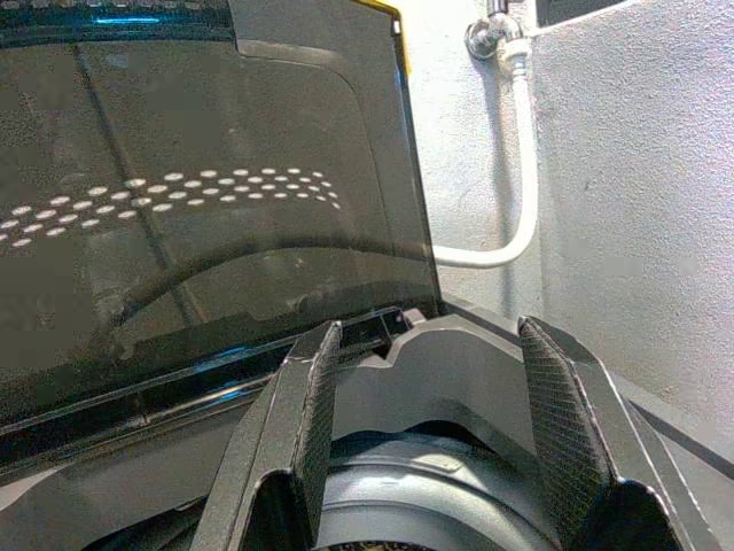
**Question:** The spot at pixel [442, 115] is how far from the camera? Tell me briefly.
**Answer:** 615 millimeters, roughly.

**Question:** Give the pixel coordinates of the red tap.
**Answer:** This photo doesn't show any red tap.

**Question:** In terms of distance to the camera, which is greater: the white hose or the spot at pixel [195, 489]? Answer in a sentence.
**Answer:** The white hose is the farther one.

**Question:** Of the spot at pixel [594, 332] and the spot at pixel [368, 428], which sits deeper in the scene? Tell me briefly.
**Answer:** the spot at pixel [594, 332]

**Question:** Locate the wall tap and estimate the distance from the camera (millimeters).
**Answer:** [501, 24], 570 millimeters

